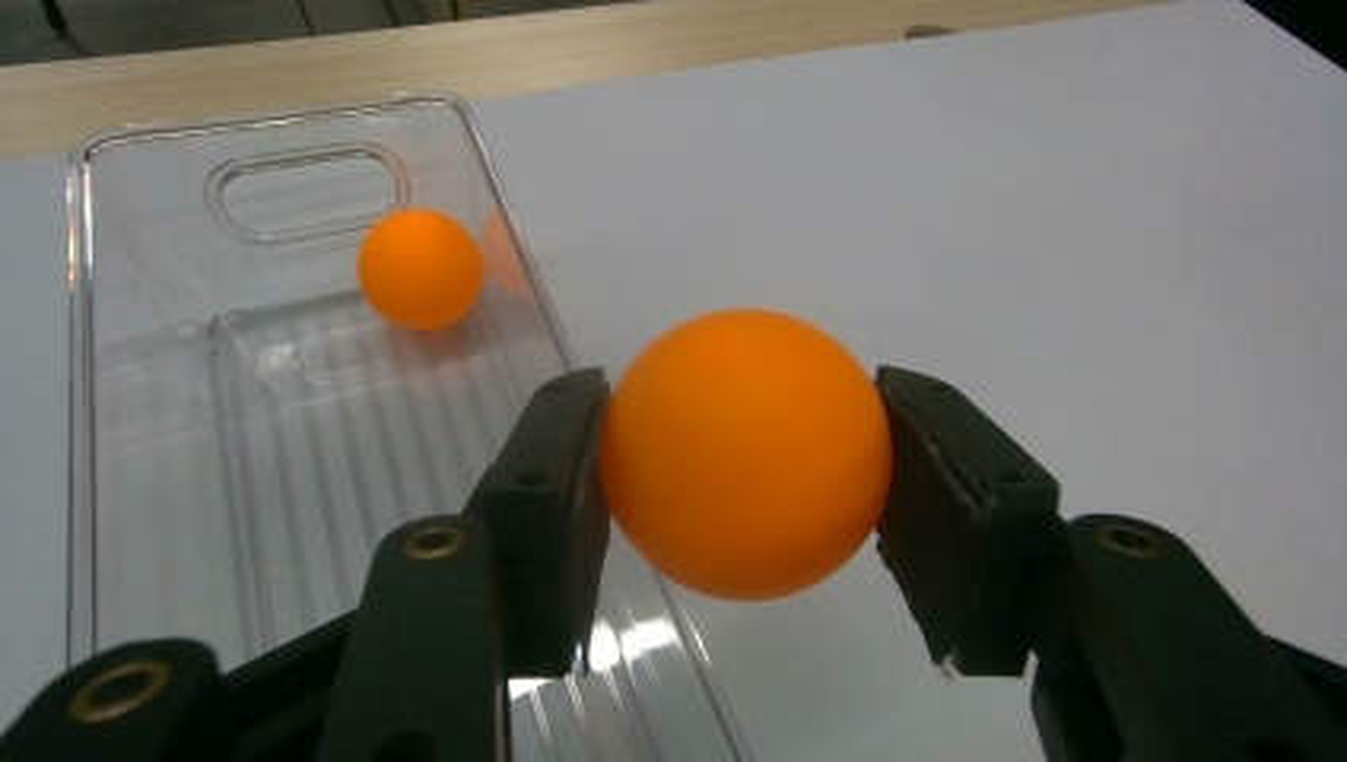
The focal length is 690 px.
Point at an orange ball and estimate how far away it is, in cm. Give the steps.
Pixel: (417, 268)
Opposite edges: (360, 269), (481, 269)
Size in pixels = 481 − 360 = 121 px
Physical size ≈ 3.7 cm
Depth = focal length × physical size ÷ size in pixels = 690 × 3.7 ÷ 121 = 21.1 cm
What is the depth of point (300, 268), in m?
0.25
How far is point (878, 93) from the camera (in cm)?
36.5
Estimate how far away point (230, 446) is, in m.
0.21
